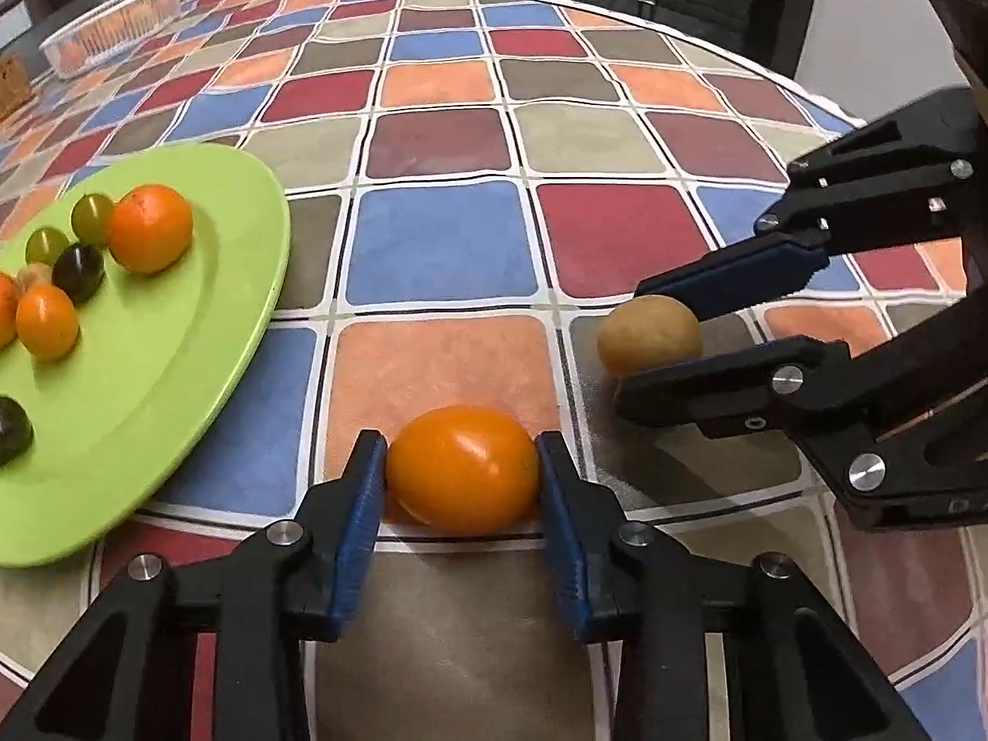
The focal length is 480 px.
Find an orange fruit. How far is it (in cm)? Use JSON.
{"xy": [463, 469], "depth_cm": 10.2}
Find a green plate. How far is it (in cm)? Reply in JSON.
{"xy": [152, 417], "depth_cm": 12.7}
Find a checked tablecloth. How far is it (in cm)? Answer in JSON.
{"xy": [442, 244], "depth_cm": 18.5}
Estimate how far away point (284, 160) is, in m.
0.232
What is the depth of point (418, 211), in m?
0.198
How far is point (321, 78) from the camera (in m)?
0.300
